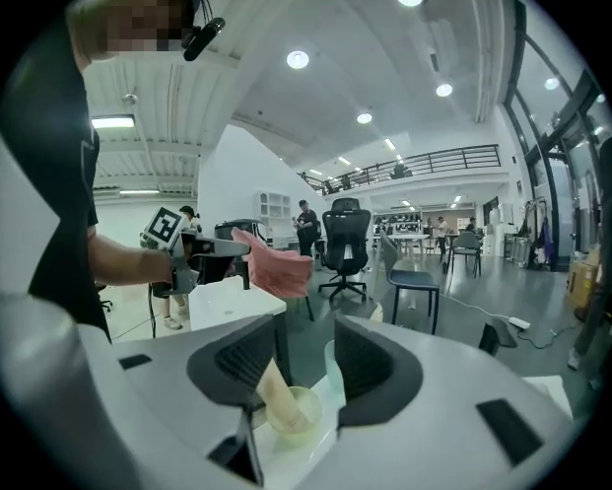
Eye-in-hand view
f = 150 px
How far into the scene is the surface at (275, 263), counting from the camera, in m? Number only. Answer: 1.158
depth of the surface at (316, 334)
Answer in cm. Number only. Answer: 108.7
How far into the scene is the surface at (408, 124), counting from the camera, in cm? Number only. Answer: 417.5
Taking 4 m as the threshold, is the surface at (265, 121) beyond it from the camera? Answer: Yes.
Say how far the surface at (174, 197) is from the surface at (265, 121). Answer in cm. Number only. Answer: 459.3
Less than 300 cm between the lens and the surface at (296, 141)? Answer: No.
